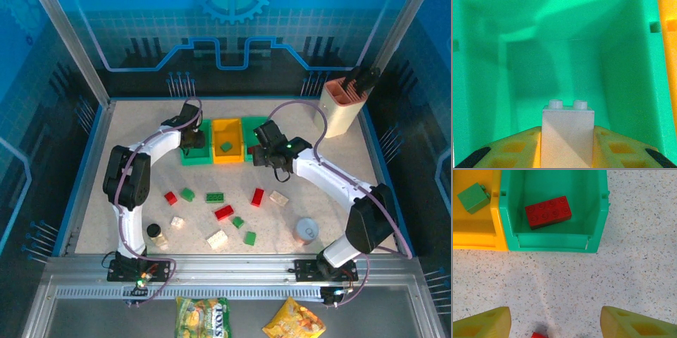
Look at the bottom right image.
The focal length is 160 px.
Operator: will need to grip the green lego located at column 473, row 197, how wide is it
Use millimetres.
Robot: 39 mm.
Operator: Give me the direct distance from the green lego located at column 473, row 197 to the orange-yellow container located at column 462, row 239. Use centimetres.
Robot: 7.3 cm.
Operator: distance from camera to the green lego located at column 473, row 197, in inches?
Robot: 9.6 in.
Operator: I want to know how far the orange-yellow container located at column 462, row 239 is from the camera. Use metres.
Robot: 0.216 m.
